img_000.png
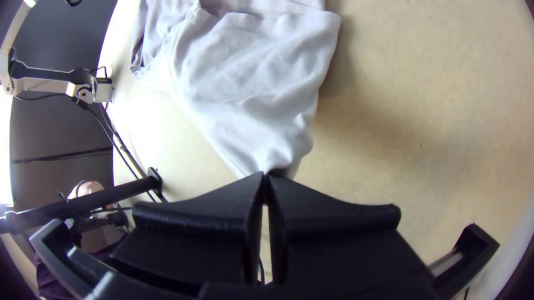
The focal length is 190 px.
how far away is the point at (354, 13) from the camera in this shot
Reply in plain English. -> 5.8 inches.
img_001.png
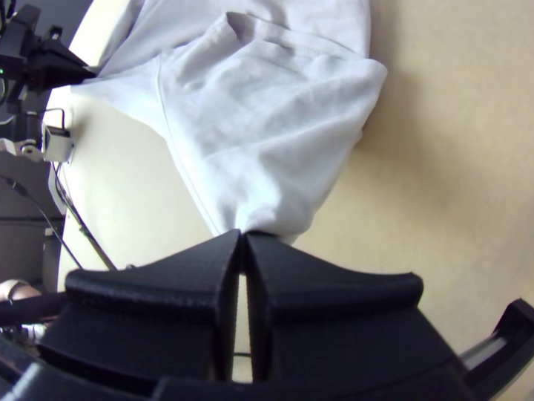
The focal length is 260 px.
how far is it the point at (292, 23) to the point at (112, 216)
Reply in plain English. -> Straight line: 14.1 inches.
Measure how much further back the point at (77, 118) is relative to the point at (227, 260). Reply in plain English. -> 13.0 inches.
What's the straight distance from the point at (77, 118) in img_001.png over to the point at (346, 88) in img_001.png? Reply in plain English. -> Best guess: 20.1 inches.
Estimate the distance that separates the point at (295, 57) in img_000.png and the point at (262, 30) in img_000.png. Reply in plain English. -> I get 2.2 inches.
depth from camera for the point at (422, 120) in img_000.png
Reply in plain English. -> 5.2 inches or so.
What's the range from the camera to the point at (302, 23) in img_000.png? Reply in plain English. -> The depth is 6.3 inches.
